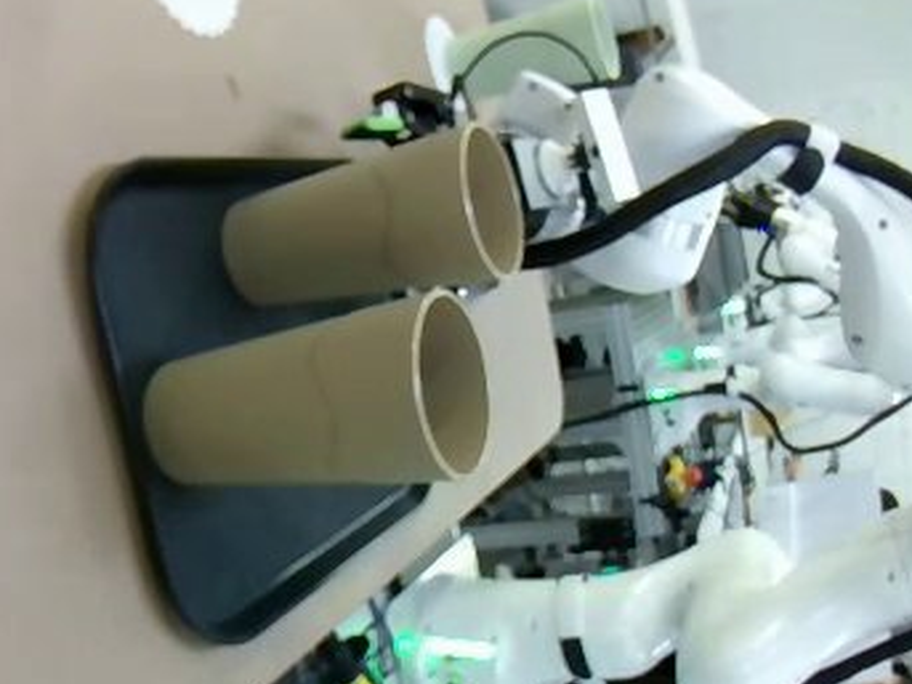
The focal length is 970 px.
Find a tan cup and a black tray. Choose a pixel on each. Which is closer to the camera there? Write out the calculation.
Tan cup: at (365, 397), depth ≈ 40.6 cm
Black tray: at (235, 552), depth ≈ 53.9 cm
Compare the depths: 40.6 < 53.9
Closer to the camera: tan cup
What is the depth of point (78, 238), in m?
0.454
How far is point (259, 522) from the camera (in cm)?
56.2
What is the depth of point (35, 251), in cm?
42.7
